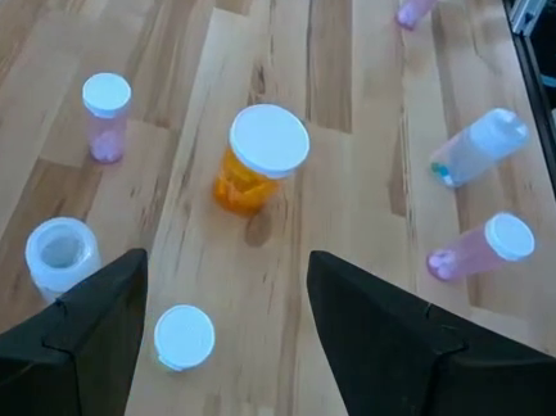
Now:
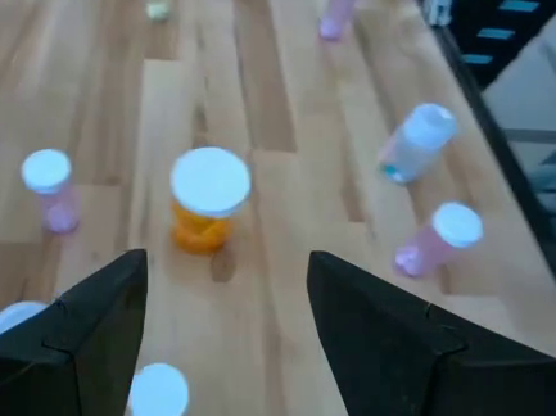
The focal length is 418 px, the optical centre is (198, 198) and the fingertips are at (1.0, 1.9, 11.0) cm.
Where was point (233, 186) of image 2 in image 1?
[291, 148]
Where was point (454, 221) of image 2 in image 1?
[507, 232]
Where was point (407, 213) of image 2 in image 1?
[452, 218]
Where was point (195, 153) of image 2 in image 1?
[259, 108]
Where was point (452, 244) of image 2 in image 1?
[500, 255]
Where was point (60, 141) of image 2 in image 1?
[119, 71]
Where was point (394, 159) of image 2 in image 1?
[449, 161]
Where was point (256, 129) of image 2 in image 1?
[314, 100]
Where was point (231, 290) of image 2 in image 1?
[262, 255]
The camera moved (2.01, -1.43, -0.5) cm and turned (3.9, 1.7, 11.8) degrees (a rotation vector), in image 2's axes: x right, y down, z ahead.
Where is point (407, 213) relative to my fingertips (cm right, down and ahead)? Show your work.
Match in image 1: (452, 218)
Lens distortion: small
With the camera's turn undone = (452, 218) rotated by (-3.9, -1.7, -11.8) degrees = (437, 195)
Disparity in x = 437 - 407 = 30 px
Pixels from centre = 437 - 198 = 239 px
Depth = (focal length · move right - pixels from centre · move ahead) / disparity = (418 · 2.01 - 239 · (-0.5)) / 30 = (840.18 - (-119.5)) / 30 = 959.68 / 30 = 32.0 cm
Right of the camera ≈ 16.2 cm
Down from the camera ≈ 1.2 cm
Offset = (right, down, depth) - fingertips = (16.2, 1.2, 32.0) - (1.0, 1.9, 11.0) = (15.2, -0.7, 21.0) cm
Would the fingertips close on that exact spot? no
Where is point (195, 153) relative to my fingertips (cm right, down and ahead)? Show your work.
Match in image 1: (259, 108)
Lens distortion: small
With the camera's turn undone = (259, 108) rotated by (-3.9, -1.7, -11.8) degrees = (229, 128)
Disparity in x = 229 - 195 = 34 px
Pixels from centre = 229 - 198 = 31 px
Depth = (focal length · move right - pixels from centre · move ahead) / disparity = (418 · 2.01 - 31 · (-0.5)) / 34 = (840.18 - (-15.5)) / 34 = 855.68 / 34 = 25.2 cm
Right of the camera = (x - centre x) · depth / focal length = (195 - 198) · 25.2 / 418 = -0.2 cm
Down from the camera = (y - centre y) · depth / focal length = (153 - 198) · 25.2 / 418 = -2.7 cm
Offset = (right, down, depth) - fingertips = (-0.2, -2.7, 25.2) - (1.0, 1.9, 11.0) = (-1.2, -4.6, 14.2) cm
Would the fingertips close on that exact spot? no
